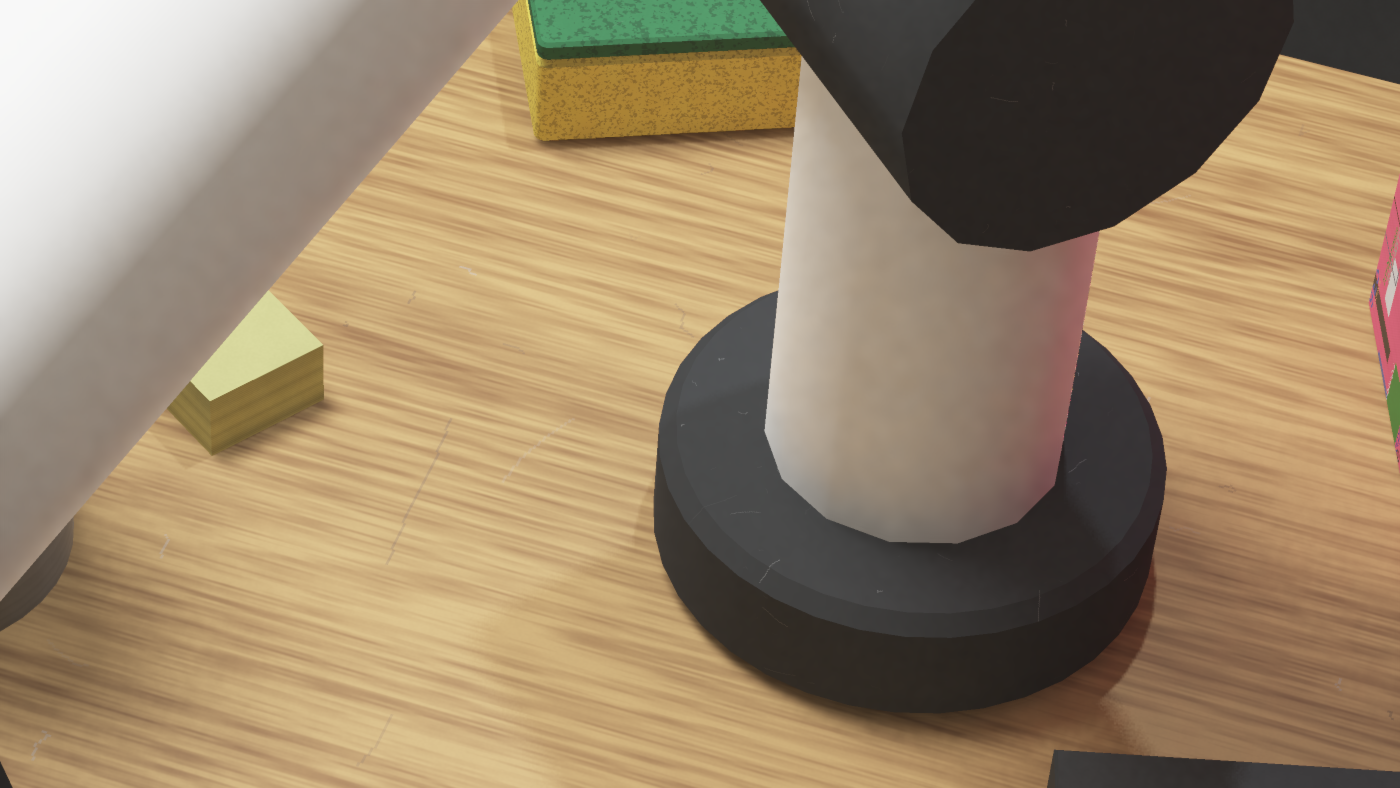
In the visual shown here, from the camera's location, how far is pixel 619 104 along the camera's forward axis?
110.4cm

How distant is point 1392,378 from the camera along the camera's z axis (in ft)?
3.456

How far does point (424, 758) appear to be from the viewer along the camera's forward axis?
959 mm

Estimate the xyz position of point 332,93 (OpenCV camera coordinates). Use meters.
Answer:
(-0.058, -0.047, 0.648)

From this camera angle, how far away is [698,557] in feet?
3.199

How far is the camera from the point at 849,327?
0.927 meters

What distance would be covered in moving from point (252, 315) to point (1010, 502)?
0.200 metres

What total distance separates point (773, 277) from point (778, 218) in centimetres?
2.3

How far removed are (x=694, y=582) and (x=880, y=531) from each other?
0.048m

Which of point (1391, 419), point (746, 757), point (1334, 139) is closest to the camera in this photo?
point (746, 757)

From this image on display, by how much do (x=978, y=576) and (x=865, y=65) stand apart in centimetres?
16.4

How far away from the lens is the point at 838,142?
89.7 centimetres

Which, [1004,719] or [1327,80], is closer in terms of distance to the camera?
[1004,719]

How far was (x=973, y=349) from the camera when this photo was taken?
923 millimetres

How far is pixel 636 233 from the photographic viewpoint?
42.85 inches

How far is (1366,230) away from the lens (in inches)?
43.54

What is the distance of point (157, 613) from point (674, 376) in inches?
5.42

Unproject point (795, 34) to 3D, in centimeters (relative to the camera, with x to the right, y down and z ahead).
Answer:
(2.0, -7.7, 87.9)

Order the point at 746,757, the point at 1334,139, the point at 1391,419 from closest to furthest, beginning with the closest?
1. the point at 746,757
2. the point at 1391,419
3. the point at 1334,139

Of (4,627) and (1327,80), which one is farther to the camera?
(1327,80)

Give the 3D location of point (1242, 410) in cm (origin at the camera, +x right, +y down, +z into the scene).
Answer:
(13.9, 0.4, 105.5)

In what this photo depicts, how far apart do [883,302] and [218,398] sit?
0.608 ft
